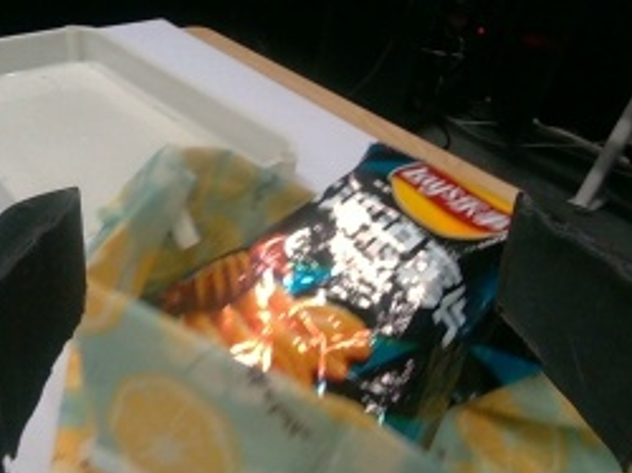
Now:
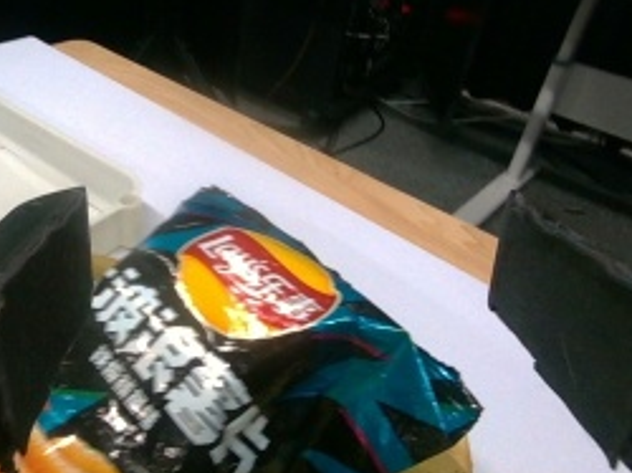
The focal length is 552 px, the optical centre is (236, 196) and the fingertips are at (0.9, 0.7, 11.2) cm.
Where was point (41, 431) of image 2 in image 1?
[289, 292]
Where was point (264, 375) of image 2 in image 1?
[471, 264]
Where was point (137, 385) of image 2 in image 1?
[370, 263]
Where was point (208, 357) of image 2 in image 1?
[427, 246]
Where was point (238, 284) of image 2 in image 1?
[441, 201]
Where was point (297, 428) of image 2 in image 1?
[478, 320]
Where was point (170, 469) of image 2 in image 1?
[403, 319]
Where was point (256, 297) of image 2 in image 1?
[458, 210]
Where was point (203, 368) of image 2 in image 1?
[424, 253]
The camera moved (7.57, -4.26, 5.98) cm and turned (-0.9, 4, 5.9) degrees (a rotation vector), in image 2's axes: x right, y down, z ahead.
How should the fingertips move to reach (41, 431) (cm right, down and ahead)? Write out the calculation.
Match in image 1: (289, 292)
Lens distortion: small
Without the rotation = (289, 292) rotated by (0.9, -4, -5.9) degrees = (259, 279)
Shift in x = 259 − 41 = 218 px
Pixels from centre = 259 − 236 = 23 px
Depth = (focal length × move right − pixels from centre × move ahead) / shift = (552 × 7.57 − 23 × 5.98) / 218 = (4178.64 − 137.54) / 218 = 4041.1 / 218 = 18.5 cm
Right of the camera = (x − centre x) × depth / focal length = (41 − 236) × 18.5 / 552 = -6.5 cm
Down from the camera = (y − centre y) × depth / focal length = (431 − 196) × 18.5 / 552 = 7.9 cm
From the fingertips = (right, down, depth) − fingertips = (-6.5, 7.9, 18.5) − (0.9, 0.7, 11.2) = (-7.4, 7.2, 7.3) cm
Between the fingers? no
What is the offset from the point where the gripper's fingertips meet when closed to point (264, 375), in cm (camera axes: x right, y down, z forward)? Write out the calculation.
Match in image 1: (471, 264)
Lens distortion: small
Without the rotation = (471, 264) rotated by (0.9, -4, -5.9) degrees = (432, 232)
Shift in x = 432 − 264 = 168 px
Pixels from centre = 432 − 236 = 196 px
Depth = (focal length × move right − pixels from centre × move ahead) / shift = (552 × 7.57 − 196 × 5.98) / 168 = (4178.64 − 1172.08) / 168 = 3006.56 / 168 = 17.9 cm
Right of the camera = (x − centre x) × depth / focal length = (264 − 236) × 17.9 / 552 = 0.9 cm
Down from the camera = (y − centre y) × depth / focal length = (375 − 196) × 17.9 / 552 = 5.8 cm
From the fingertips = (right, down, depth) − fingertips = (0.9, 5.8, 17.9) − (0.9, 0.7, 11.2) = (0.0, 5.1, 6.7) cm
Between the fingers? no
